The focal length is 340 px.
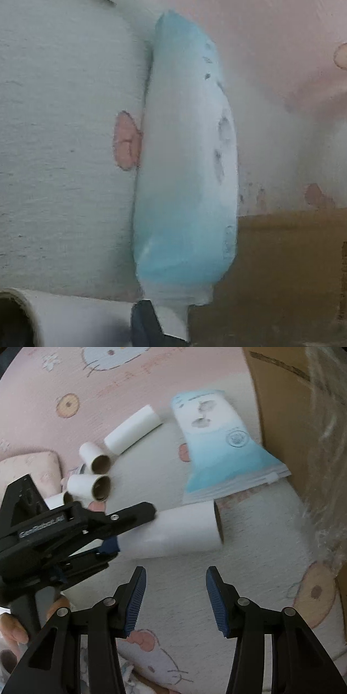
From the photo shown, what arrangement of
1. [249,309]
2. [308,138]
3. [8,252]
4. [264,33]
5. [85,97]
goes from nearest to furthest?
[8,252] → [85,97] → [249,309] → [264,33] → [308,138]

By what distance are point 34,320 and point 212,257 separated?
0.382 ft

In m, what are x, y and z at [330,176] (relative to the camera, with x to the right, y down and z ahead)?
(0.255, -0.003, 0.503)

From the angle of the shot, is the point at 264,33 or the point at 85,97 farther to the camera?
the point at 264,33

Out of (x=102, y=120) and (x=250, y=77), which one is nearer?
(x=102, y=120)

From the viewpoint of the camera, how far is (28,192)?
12.8 centimetres

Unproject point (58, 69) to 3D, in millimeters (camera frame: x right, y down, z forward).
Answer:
(-52, -52, 151)

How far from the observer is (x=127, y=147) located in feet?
0.63

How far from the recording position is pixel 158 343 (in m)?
0.09

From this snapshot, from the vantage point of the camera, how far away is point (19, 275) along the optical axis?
4.65 inches

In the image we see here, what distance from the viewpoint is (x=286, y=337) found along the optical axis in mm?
199

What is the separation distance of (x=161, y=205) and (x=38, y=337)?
0.324 ft

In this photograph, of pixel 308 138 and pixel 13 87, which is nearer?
pixel 13 87

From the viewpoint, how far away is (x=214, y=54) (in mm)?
214

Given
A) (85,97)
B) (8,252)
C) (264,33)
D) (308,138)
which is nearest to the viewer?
(8,252)

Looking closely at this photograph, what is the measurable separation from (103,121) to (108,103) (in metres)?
0.01

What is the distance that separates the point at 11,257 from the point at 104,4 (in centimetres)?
15.9

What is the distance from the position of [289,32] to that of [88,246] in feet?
1.38

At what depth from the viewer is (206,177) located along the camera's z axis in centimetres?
18.0

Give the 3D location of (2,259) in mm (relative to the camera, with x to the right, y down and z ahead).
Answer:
(-64, 32, 112)

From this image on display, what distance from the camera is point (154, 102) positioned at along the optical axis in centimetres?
18.8

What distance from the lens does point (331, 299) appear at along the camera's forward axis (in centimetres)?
19.1

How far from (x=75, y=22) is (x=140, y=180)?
93mm
